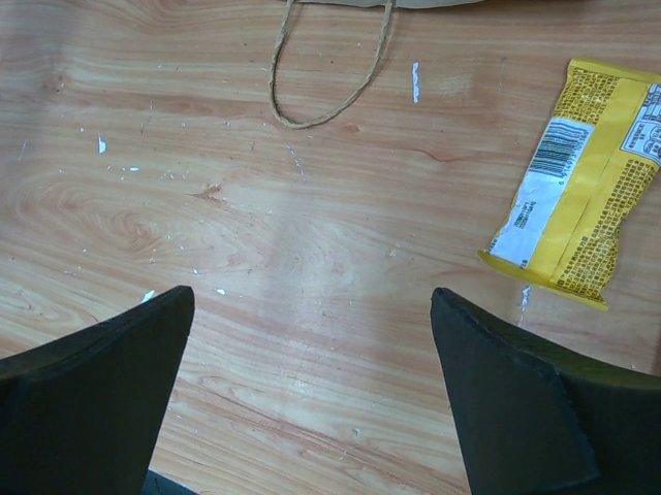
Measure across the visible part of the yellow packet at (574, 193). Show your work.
True size ≈ 11.9 cm
Edge pixels: (541, 284), (622, 68)
Apparent size = √((622 − 541)² + (284 − 68)²) = 231 px
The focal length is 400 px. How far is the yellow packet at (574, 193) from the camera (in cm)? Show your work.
Distance = focal length × true size ÷ apparent size = 400 × 11.9 ÷ 231 = 20.6 cm
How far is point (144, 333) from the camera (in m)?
0.111
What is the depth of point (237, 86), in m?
0.289
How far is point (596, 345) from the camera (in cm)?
20.5
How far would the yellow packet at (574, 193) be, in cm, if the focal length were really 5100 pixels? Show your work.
Distance = focal length × true size ÷ apparent size = 5100 × 11.9 ÷ 231 = 262.7 cm
